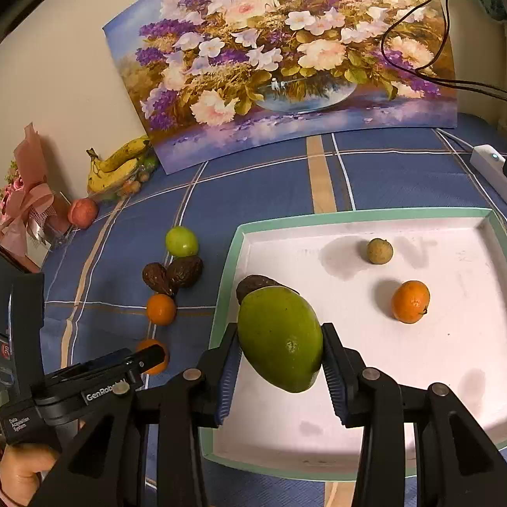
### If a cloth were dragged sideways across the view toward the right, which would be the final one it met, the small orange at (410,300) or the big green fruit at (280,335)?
The small orange.

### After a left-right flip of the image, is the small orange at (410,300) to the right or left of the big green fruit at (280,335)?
Left.

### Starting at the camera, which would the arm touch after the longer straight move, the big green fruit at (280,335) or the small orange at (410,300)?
The small orange.

